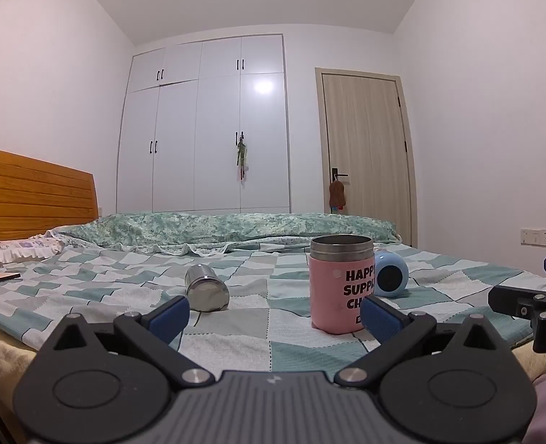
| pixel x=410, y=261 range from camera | 0.68 metres |
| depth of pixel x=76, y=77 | 1.58 metres |
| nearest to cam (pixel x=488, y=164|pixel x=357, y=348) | pixel x=357, y=348 |
